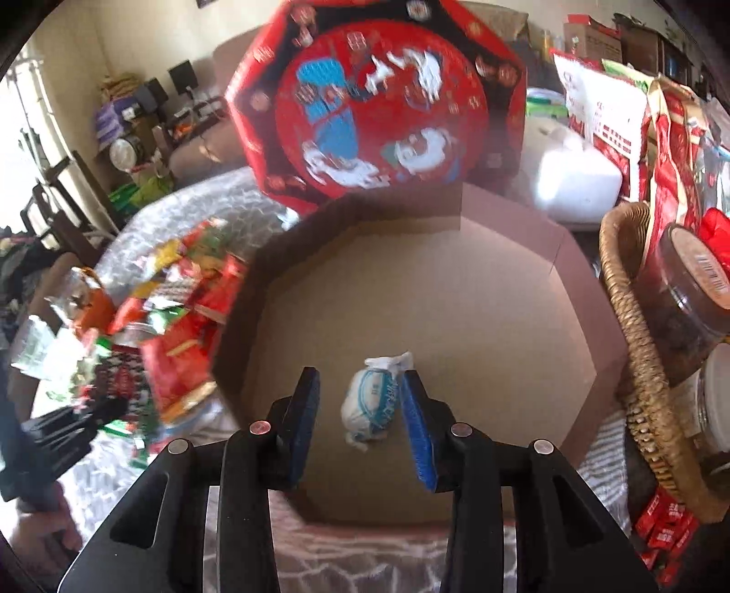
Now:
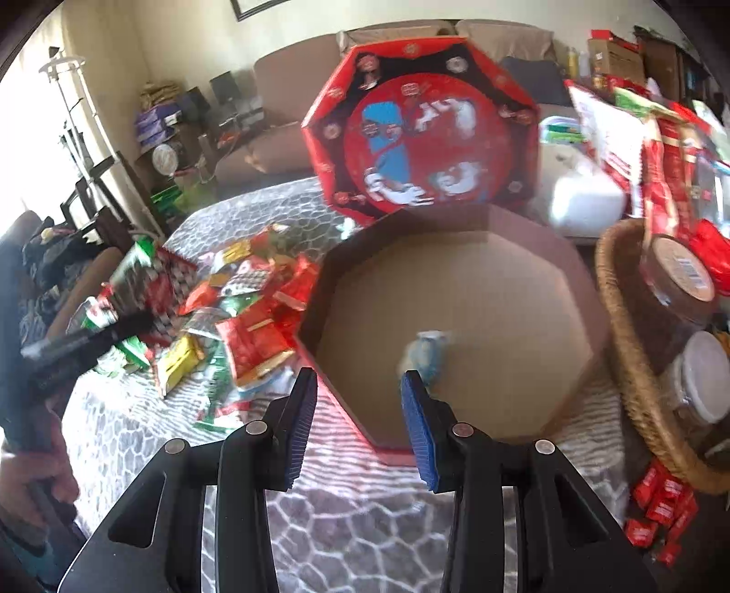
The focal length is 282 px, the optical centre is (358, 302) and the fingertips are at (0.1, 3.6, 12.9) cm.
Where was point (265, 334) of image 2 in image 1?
[187, 359]
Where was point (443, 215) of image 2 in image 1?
[403, 198]
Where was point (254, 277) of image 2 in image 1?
[179, 286]
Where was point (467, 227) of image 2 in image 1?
[434, 212]
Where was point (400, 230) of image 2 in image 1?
[348, 218]
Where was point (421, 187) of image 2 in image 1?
[374, 164]
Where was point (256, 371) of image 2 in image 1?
[181, 404]
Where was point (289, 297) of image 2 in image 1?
[213, 311]
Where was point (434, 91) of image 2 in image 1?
[388, 44]
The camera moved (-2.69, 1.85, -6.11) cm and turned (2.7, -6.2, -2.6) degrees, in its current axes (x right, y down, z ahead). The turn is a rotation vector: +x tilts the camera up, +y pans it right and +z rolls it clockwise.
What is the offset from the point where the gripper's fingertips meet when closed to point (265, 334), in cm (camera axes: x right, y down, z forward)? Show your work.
Match in image 1: (187, 359)
Lens distortion: too large to triangulate
Estimated depth ≈ 26.7 cm
Right of the camera ≈ -9.3 cm
Down from the camera ≈ 3.1 cm
From the fingertips = (right, down, depth) − fingertips = (-9.3, 3.1, 26.7) − (0.1, 3.6, 12.9) = (-9.4, -0.5, 13.8) cm
Between the fingers? no
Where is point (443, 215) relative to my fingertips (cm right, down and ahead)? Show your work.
Match in image 1: (403, 198)
Lens distortion: small
Without the rotation = (403, 198) rotated by (-2.7, 6.2, 2.6) degrees = (438, 213)
Shift in x = 438 − 443 = -5 px, too small to triangulate
Estimated depth ≈ 30.7 cm
Right of the camera ≈ 9.9 cm
Down from the camera ≈ -10.1 cm
From the fingertips = (right, down, depth) − fingertips = (9.9, -10.1, 30.7) − (0.1, 3.6, 12.9) = (9.8, -13.7, 17.8) cm
Between the fingers? no
